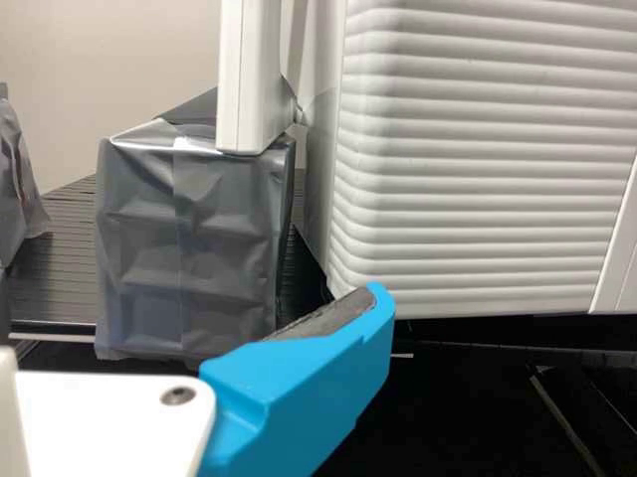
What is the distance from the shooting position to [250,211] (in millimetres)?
204

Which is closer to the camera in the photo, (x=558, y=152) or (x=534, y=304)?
(x=558, y=152)

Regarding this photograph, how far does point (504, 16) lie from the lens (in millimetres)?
164

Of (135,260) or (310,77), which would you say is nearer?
(135,260)

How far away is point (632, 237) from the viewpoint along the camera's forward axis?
204 mm

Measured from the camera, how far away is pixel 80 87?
0.889 meters

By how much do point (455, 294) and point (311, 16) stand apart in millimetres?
183

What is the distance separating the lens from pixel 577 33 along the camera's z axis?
169mm

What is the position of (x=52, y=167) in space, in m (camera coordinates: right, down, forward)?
(-0.574, -0.156, 0.949)

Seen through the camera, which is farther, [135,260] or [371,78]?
[135,260]

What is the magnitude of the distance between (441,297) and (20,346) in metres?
0.248

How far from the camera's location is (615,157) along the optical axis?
0.191 meters

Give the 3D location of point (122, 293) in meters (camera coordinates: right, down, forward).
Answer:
(-0.099, 0.028, 0.222)

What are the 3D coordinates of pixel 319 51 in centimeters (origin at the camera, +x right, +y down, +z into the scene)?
(0.1, -10.3, 23.9)

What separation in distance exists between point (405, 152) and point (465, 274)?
0.065 m

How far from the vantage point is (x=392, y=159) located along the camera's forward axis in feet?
0.584

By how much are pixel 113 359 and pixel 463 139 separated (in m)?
0.210

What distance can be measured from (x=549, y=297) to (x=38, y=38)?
40.04 inches

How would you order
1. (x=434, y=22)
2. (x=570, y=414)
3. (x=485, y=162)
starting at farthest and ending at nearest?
(x=570, y=414) > (x=485, y=162) > (x=434, y=22)

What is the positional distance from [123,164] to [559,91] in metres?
0.187

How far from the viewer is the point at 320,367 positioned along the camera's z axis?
0.076 metres

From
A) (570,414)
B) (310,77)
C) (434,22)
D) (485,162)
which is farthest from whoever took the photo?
(570,414)

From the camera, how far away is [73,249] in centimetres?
37.0
